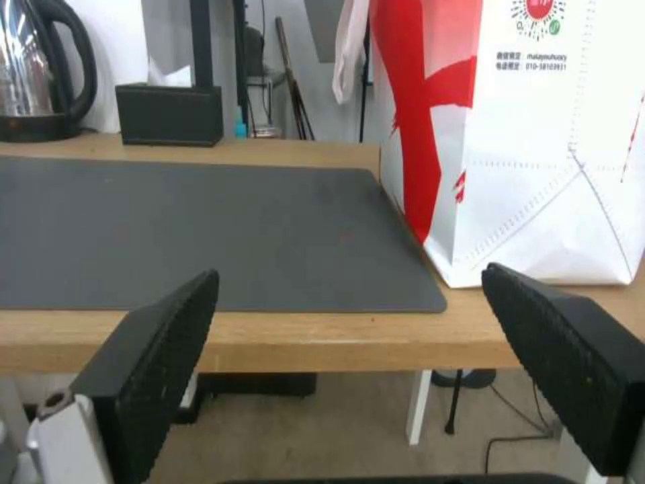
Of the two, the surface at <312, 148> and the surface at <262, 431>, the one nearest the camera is the surface at <312, 148>.
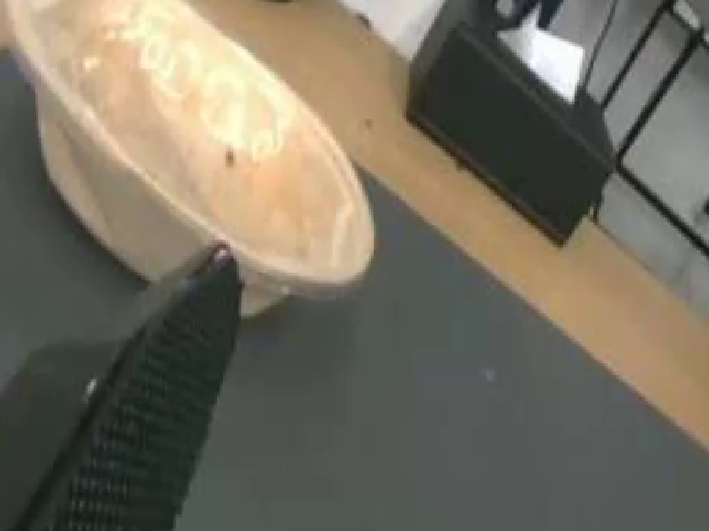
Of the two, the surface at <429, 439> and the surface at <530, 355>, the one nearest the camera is the surface at <429, 439>.
